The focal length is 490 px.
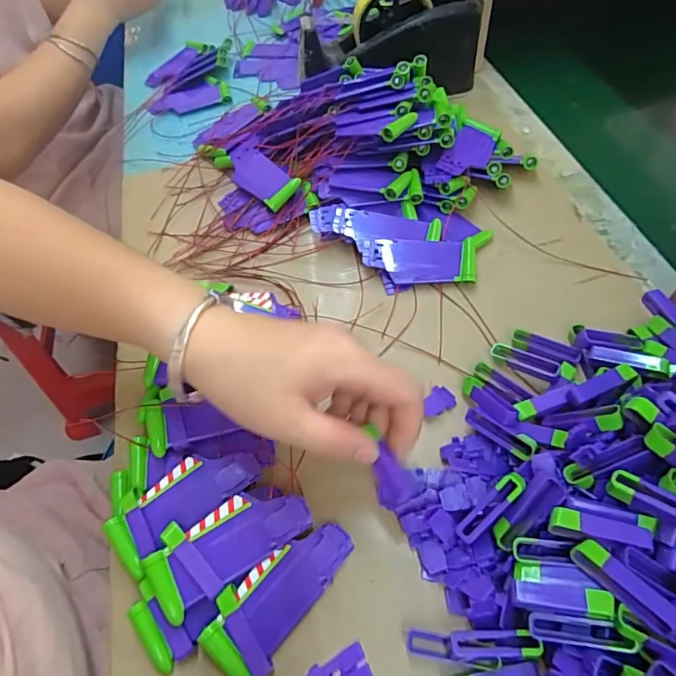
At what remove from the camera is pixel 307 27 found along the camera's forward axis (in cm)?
48.2

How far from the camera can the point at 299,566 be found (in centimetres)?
28.5

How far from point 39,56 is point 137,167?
199 mm

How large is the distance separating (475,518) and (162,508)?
184mm

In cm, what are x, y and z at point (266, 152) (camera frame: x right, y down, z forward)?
(-7.0, -18.2, 46.5)

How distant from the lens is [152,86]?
598 millimetres

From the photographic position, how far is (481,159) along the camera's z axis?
424mm

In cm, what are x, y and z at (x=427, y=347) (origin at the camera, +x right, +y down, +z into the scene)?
(6.7, 0.6, 36.5)

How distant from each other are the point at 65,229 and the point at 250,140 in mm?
240

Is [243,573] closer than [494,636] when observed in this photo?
No

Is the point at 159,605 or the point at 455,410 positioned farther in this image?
the point at 455,410

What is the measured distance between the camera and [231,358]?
24.5 centimetres

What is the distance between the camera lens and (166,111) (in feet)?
1.85

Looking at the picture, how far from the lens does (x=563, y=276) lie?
1.269ft

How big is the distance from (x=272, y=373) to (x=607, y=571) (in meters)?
0.18

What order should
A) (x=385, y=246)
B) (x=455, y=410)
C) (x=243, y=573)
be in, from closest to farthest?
(x=243, y=573) → (x=455, y=410) → (x=385, y=246)

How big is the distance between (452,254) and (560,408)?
14.6 cm

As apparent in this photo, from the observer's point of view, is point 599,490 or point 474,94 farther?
point 474,94

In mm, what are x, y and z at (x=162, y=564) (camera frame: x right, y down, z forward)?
(-97, 124, 276)

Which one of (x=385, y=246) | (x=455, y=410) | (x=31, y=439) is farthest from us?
(x=31, y=439)

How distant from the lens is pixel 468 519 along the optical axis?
27.7 centimetres

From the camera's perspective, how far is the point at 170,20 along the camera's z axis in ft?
2.30

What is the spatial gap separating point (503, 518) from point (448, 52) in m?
0.46
